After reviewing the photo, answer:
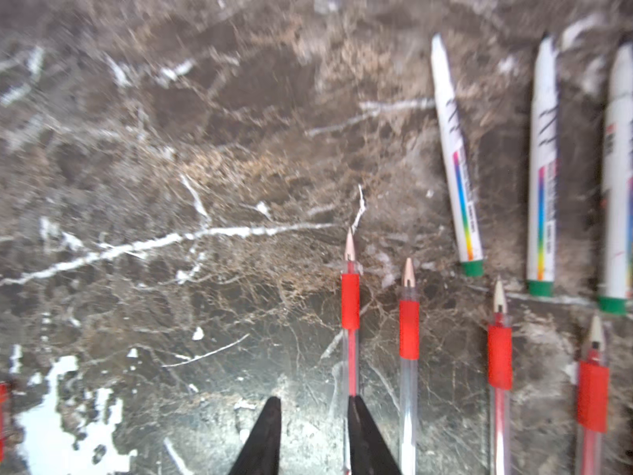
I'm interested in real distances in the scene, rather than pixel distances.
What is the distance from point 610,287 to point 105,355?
0.307m

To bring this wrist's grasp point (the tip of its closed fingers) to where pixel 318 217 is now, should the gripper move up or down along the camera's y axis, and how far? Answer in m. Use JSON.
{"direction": "up", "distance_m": 0.062}

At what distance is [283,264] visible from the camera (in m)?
0.170

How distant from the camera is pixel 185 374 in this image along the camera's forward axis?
0.580 feet

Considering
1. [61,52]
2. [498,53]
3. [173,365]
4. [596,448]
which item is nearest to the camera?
[596,448]

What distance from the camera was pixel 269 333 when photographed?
0.554ft

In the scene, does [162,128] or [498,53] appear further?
[162,128]

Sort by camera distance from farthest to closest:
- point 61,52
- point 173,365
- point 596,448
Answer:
point 61,52 > point 173,365 > point 596,448

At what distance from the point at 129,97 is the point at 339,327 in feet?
0.717

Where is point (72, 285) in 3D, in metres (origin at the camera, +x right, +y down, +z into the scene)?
(-0.183, 0.034, 0.196)

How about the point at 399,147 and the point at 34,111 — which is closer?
the point at 399,147

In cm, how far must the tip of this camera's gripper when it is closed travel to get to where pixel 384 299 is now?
7.9

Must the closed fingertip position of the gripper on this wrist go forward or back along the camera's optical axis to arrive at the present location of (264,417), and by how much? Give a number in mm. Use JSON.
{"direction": "back", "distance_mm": 25}

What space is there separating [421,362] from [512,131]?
0.134 meters

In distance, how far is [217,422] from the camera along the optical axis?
0.171 m

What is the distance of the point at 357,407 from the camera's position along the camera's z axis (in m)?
0.084

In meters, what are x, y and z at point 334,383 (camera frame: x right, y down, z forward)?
(0.011, 0.083, 0.161)

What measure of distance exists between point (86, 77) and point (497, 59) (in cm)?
29.1

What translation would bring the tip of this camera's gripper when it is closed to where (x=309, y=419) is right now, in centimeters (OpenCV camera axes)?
(-0.2, 5.3, 6.8)

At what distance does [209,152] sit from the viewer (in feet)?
0.603

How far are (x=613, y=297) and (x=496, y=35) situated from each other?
14.6 centimetres

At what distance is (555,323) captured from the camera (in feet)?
0.473

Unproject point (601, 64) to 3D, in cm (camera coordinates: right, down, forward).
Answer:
(15.5, -8.8, 14.7)

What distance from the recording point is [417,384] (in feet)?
0.490

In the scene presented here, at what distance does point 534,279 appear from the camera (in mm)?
140

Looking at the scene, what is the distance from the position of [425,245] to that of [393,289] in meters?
0.030

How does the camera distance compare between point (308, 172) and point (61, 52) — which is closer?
point (308, 172)
